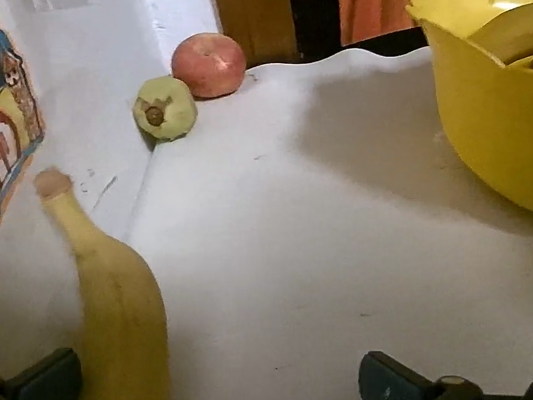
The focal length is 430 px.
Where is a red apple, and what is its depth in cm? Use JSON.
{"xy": [209, 64], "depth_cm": 35.5}
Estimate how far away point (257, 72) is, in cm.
41.2
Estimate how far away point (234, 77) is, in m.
0.368
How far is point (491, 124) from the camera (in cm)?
16.9
